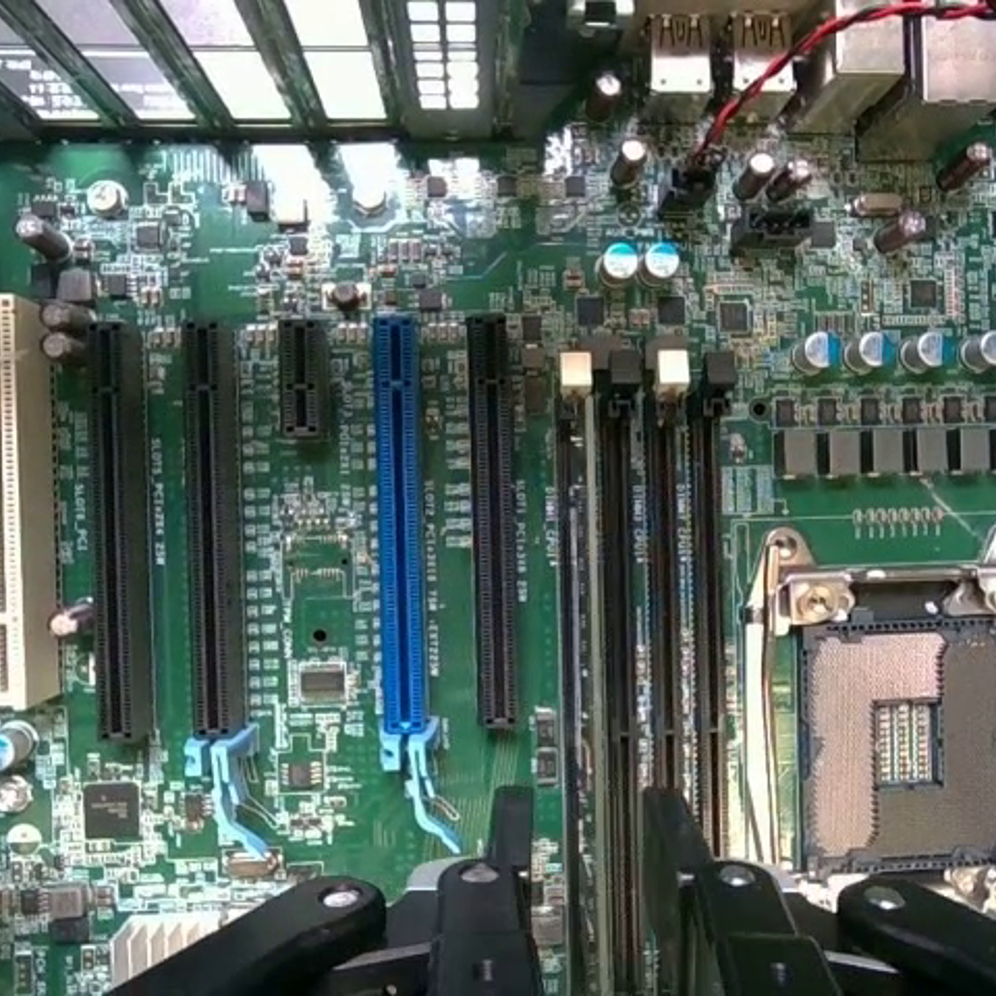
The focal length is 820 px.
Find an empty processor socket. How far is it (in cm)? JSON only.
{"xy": [903, 748], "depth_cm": 19.2}
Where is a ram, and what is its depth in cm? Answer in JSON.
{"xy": [592, 685], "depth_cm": 18.8}
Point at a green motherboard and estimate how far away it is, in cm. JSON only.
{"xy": [324, 623], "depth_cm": 18.6}
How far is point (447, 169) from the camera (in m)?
0.187
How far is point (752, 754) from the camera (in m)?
0.190
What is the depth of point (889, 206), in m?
0.191
